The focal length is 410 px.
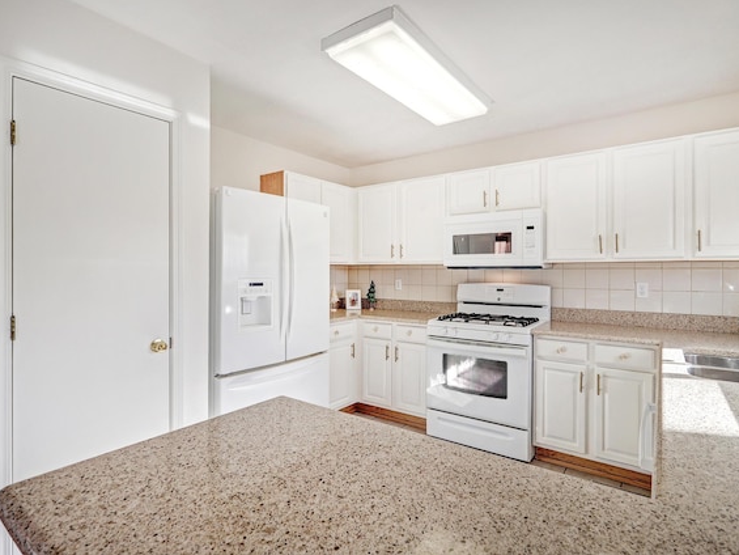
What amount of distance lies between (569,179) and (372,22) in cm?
189

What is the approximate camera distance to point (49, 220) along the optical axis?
1.66 metres

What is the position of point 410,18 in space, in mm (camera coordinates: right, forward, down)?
(179, 1794, -1145)

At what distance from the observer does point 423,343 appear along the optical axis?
3.35 m

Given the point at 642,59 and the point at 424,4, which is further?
the point at 642,59

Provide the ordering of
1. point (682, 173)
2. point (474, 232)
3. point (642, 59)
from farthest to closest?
point (474, 232) → point (682, 173) → point (642, 59)

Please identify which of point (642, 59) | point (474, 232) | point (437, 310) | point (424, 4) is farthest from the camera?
point (437, 310)

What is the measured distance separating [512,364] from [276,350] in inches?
63.2

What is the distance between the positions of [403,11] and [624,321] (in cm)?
257

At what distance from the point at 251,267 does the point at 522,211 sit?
6.53 ft

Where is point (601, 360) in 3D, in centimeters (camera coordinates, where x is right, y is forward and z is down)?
(147, 258, 53)

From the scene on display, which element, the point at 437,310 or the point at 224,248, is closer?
the point at 224,248

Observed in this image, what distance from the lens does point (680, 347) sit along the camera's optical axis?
222 centimetres

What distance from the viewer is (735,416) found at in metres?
1.06

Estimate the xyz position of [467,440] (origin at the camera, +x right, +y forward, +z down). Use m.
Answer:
(0.72, 2.99, 1.20)

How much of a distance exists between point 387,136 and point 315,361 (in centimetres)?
194

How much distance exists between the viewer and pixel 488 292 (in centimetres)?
349

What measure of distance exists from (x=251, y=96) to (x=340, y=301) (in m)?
2.30

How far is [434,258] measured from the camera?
3534 millimetres

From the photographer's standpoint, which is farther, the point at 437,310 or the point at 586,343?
the point at 437,310

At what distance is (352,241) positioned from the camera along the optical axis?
13.1 feet

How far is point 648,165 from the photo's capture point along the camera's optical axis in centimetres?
265

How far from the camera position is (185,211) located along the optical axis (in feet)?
6.96
